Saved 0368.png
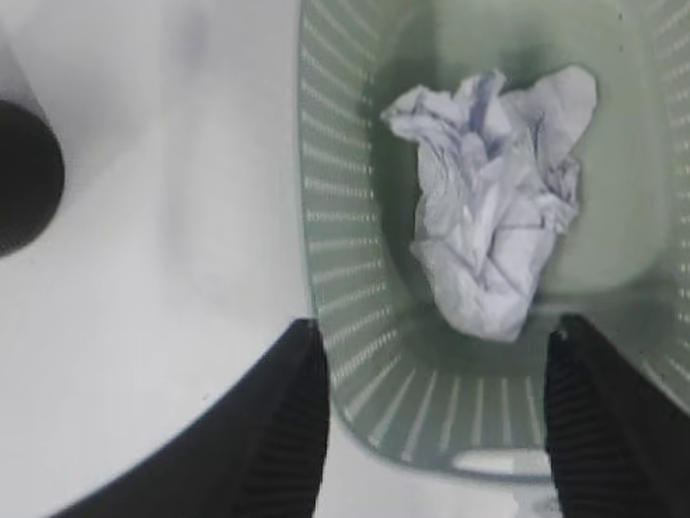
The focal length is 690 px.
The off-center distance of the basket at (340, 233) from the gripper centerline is 3.3 centimeters to the left.
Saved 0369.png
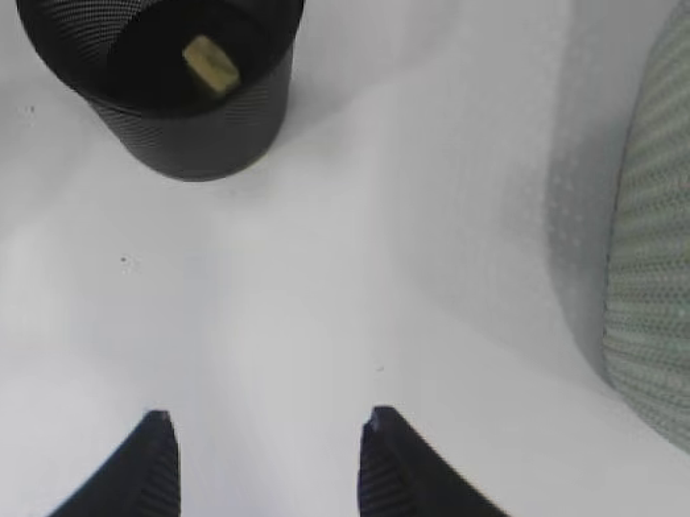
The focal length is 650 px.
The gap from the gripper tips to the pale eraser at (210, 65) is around 17.4 centimeters.
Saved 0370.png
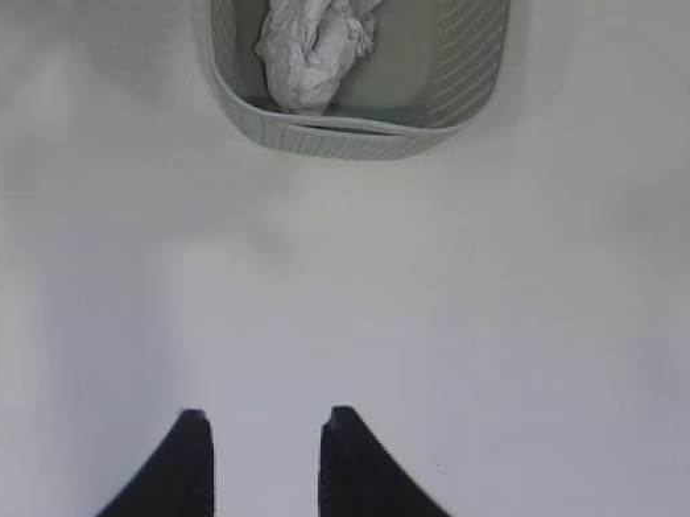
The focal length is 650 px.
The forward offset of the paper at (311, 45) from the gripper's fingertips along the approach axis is 30.4 centimeters.
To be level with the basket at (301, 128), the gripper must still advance 24.0 centimeters.
